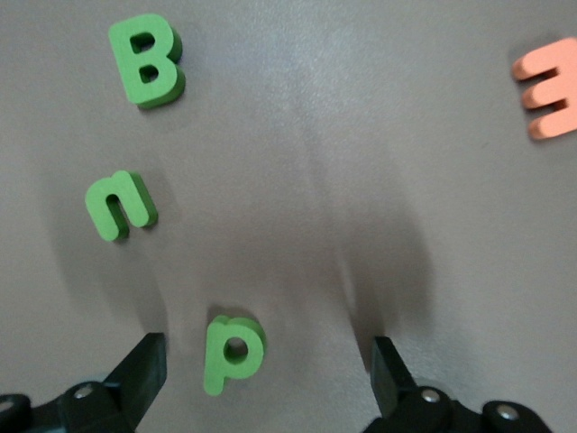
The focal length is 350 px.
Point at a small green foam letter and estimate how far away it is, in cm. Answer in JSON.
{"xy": [153, 80], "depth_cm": 14.0}
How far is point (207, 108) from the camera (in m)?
0.141
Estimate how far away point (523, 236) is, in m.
0.138
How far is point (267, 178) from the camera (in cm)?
14.2
